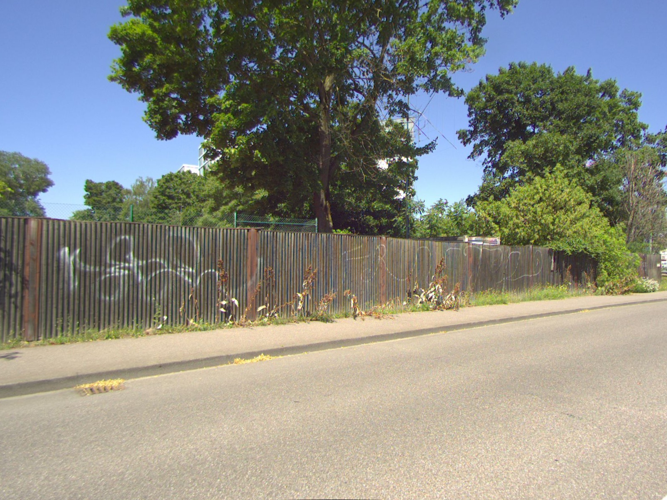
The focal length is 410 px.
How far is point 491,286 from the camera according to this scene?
14.8m

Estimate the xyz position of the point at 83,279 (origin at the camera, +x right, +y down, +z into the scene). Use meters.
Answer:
(-4.51, 0.51, 7.45)

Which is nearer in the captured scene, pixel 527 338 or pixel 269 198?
pixel 527 338

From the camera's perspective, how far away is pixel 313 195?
21460 millimetres

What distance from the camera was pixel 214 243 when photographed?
8.85 meters

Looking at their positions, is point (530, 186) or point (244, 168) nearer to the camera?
point (244, 168)

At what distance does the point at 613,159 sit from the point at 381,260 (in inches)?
999

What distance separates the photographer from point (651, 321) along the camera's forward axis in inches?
404

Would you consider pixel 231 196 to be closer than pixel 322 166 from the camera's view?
No

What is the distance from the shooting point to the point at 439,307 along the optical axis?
12.0 metres

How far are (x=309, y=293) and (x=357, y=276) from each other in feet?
5.32

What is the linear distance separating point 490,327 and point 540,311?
3591 millimetres

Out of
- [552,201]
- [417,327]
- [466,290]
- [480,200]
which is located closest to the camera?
[417,327]

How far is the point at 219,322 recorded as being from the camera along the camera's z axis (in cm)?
861

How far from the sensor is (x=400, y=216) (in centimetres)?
3324

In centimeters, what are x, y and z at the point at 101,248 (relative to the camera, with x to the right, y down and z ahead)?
(-431, -2, 767)

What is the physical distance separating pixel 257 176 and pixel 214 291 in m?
9.08

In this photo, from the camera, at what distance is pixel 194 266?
8610 mm

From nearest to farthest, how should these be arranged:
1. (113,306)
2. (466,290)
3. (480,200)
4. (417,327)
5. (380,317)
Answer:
1. (113,306)
2. (417,327)
3. (380,317)
4. (466,290)
5. (480,200)

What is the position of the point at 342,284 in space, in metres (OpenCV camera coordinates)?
(0.24, 0.88, 10.79)

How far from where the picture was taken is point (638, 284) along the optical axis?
20841 mm

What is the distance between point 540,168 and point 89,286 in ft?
79.9

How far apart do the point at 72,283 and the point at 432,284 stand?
9356mm
